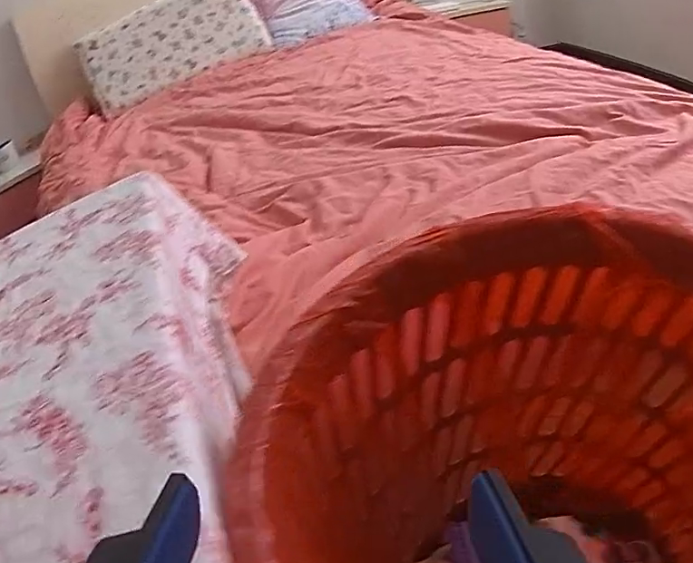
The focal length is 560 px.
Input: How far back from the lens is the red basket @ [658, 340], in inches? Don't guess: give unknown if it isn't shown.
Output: roughly 11.2 in
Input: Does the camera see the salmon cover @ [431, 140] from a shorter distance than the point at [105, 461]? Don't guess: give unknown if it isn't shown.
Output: no
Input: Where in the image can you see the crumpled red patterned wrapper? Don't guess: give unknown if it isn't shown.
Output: unknown
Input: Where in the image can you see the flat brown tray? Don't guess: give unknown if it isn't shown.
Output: unknown
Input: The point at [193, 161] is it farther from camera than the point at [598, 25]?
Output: no
